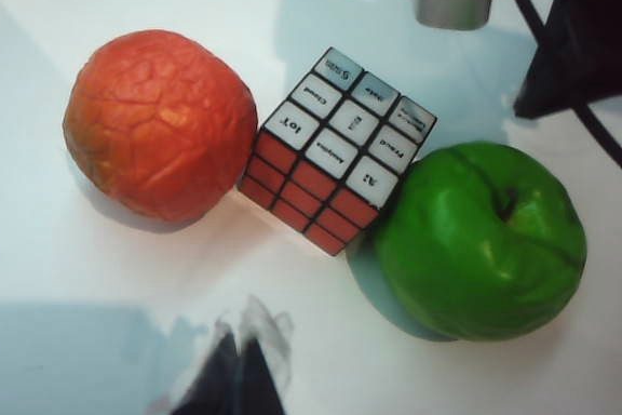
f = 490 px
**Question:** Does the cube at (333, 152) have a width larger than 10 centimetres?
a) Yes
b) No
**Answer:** b) No

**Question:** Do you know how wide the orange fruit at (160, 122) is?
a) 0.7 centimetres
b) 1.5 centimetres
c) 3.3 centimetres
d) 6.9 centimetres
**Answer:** d) 6.9 centimetres

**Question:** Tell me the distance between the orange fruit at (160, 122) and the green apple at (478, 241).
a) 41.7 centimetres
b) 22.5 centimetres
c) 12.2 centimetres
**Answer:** c) 12.2 centimetres

